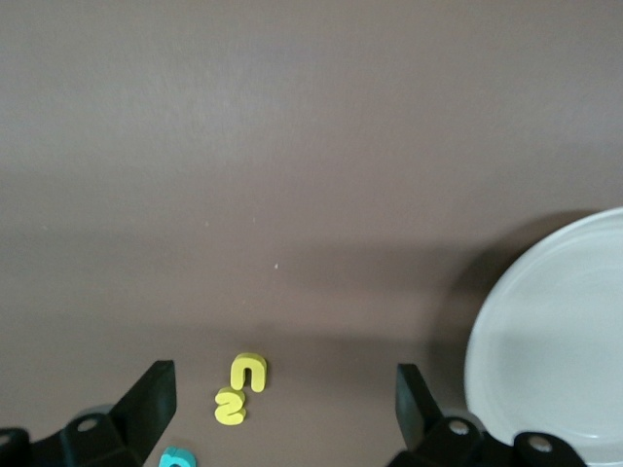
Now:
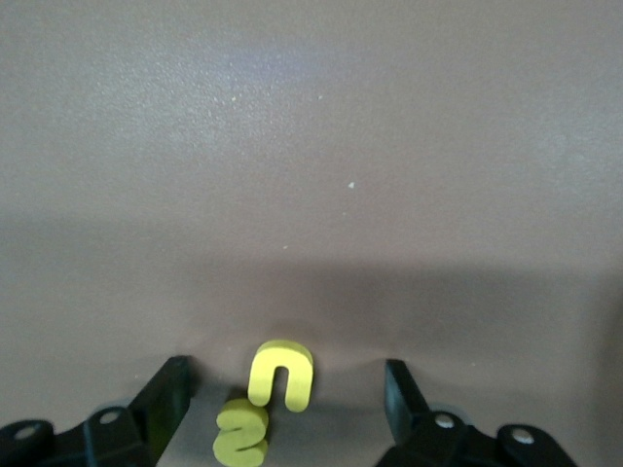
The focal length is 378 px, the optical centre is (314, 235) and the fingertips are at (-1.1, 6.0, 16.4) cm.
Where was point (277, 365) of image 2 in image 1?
[245, 367]
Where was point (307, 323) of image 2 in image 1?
[260, 342]
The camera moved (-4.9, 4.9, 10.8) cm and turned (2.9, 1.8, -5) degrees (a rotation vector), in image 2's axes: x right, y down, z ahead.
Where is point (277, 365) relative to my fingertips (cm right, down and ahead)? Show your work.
Match in image 1: (245, 367)
Lens distortion: small
Corrected for the turn = (245, 367) rotated by (-2.9, -1.8, 5) degrees = (219, 383)
Parallax in x = 219 - 277 = -58 px
Pixels from centre = 219 - 314 = -95 px
Depth = (focal length * move right - pixels from centre * move ahead) / parallax = (378 * (-4.9) - (-95) * 10.8) / (-58) = (-1852.2 - (-1026)) / (-58) = -826.2 / (-58) = 14.2 cm
Right of the camera = (x - centre x) * depth / focal length = (277 - 314) * 14.2 / 378 = -1.4 cm
Down from the camera = (y - centre y) * depth / focal length = (365 - 235) * 14.2 / 378 = 4.9 cm
Offset = (right, down, depth) - fingertips = (-1.4, 4.9, 14.2) - (-1.1, 6.0, 16.4) = (-0.3, -1.1, -2.2) cm
Is that point where the fingertips would close? maybe
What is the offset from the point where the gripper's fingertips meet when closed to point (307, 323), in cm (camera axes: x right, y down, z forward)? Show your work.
Match in image 1: (260, 342)
Lens distortion: small
Corrected for the turn = (260, 342) rotated by (-2.9, -1.8, 5) degrees = (237, 358)
Parallax in x = 237 - 307 = -70 px
Pixels from centre = 237 - 314 = -77 px
Depth = (focal length * move right - pixels from centre * move ahead) / parallax = (378 * (-4.9) - (-77) * 10.8) / (-70) = (-1852.2 - (-831.6)) / (-70) = -1020.6 / (-70) = 14.6 cm
Right of the camera = (x - centre x) * depth / focal length = (307 - 314) * 14.6 / 378 = -0.3 cm
Down from the camera = (y - centre y) * depth / focal length = (323 - 235) * 14.6 / 378 = 3.4 cm
Offset = (right, down, depth) - fingertips = (-0.3, 3.4, 14.6) - (-1.1, 6.0, 16.4) = (0.8, -2.6, -1.8) cm
Is that point where the fingertips would close? no
